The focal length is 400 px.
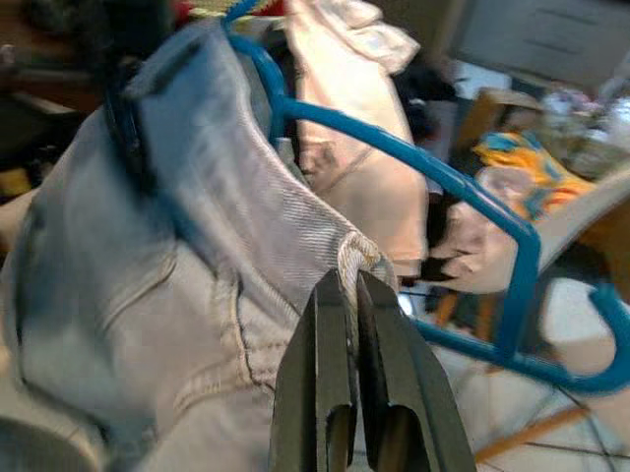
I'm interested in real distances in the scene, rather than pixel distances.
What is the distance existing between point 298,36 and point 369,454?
1.920 feet

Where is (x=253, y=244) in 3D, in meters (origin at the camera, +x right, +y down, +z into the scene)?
(-0.020, 0.005, 0.128)

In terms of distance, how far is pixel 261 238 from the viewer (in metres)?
0.126

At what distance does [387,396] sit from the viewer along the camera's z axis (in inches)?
2.74

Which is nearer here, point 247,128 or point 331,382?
point 331,382

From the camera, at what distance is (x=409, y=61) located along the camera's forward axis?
0.693 m

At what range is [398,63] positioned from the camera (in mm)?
649

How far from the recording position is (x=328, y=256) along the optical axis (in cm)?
11.2

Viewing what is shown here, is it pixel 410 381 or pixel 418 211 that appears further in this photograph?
pixel 418 211

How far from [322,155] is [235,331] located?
406 mm

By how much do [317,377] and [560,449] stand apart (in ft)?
3.792

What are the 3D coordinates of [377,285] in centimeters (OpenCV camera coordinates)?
(1.5, 1.4, 9.5)

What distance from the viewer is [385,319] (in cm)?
8.4

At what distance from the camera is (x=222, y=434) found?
0.116 meters

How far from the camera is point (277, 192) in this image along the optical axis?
0.395ft

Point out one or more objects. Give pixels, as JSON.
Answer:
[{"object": "blue hanger", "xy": [441, 174]}]

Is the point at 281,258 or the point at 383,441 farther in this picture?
the point at 281,258
